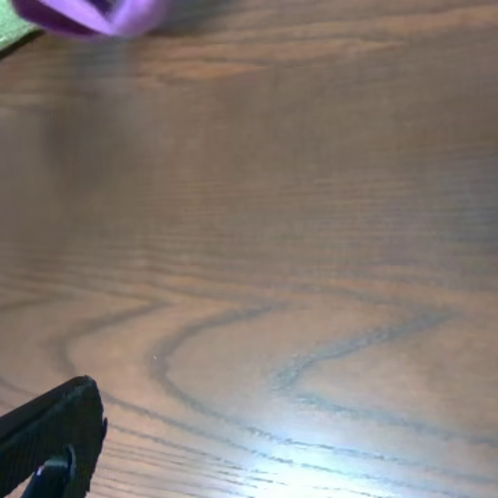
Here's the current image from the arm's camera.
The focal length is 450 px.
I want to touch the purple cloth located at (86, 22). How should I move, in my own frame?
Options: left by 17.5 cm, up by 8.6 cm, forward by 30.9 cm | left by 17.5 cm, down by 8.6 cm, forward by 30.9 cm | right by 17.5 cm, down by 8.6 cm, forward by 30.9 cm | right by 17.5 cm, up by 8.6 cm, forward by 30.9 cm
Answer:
left by 17.5 cm, up by 8.6 cm, forward by 30.9 cm
